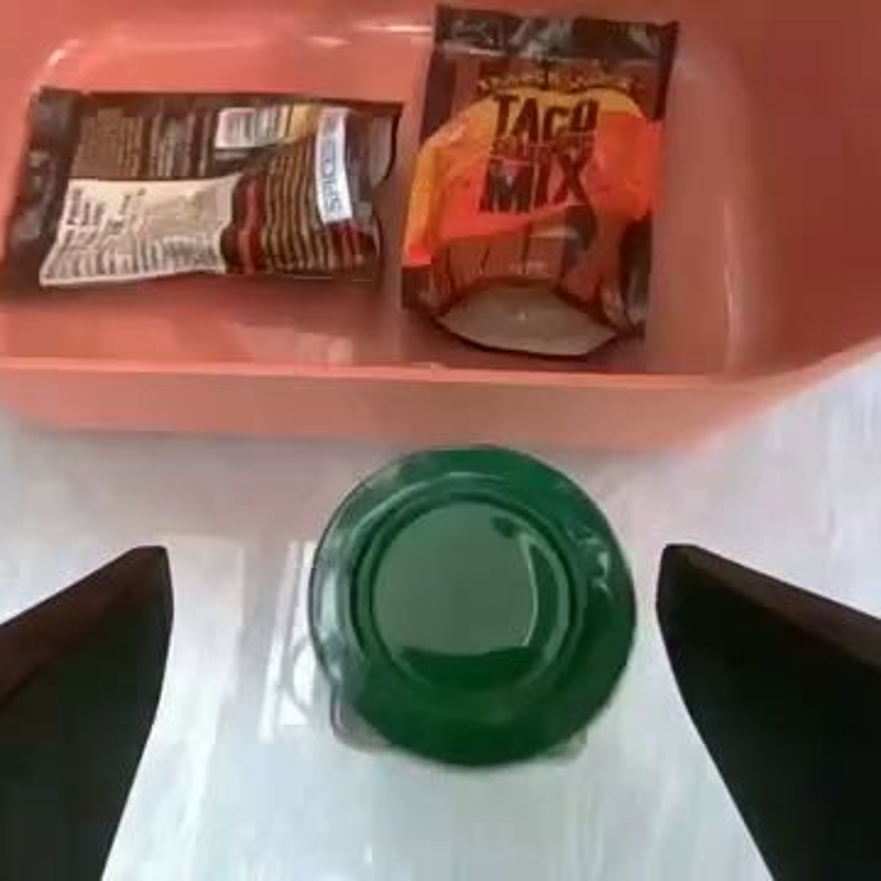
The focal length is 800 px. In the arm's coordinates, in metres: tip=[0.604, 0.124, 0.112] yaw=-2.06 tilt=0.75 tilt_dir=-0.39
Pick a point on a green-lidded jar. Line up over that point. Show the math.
Green-lidded jar: at (473, 598)
Where the gripper would land: (424, 577)
Offset right in the image ≈ 0.005 m
Offset up in the image ≈ -0.004 m
Image right, in the arm's axes = (cos(yaw), sin(yaw)) = (cos(-2.06), sin(-2.06)) = (-0.470, -0.883)
Image up, in the arm's axes = (-sin(yaw), cos(yaw)) = (0.883, -0.470)
Move = offset right × image right + offset up × image up = 0.005 × (-0.470, -0.883) + (-0.004) × (0.883, -0.470) = (-0.006, -0.003) m
Target = tip + move = (0.604, 0.124) + (-0.006, -0.003) = (0.598, 0.121) m
Distance to move = √((-0.006)² + (-0.003)²) = 0.007 m
Lined up before the move (within 0.02 m)? 0.007 < 0.02, so yes
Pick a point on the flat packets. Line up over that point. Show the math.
Flat packets: at (542, 167)
Where the gripper would land: (424, 577)
Offset right in the image ≈ 0.040 m
Offset up in the image ≈ 0.140 m
Image right, in the arm's axes = (cos(yaw), sin(yaw)) = (cos(-2.06), sin(-2.06)) = (-0.470, -0.883)
Image up, in the arm's axes = (-sin(yaw), cos(yaw)) = (0.883, -0.470)
Move = offset right × image right + offset up × image up = 0.040 × (-0.470, -0.883) + 0.140 × (0.883, -0.470) = (0.105, -0.101) m
Target = tip + move = (0.604, 0.124) + (0.105, -0.101) = (0.709, 0.023) m
Distance to move = √(0.105² + (-0.101)²) = 0.146 m
Lined up before the move (within 0.02 m)? 0.146 ≥ 0.02, so no
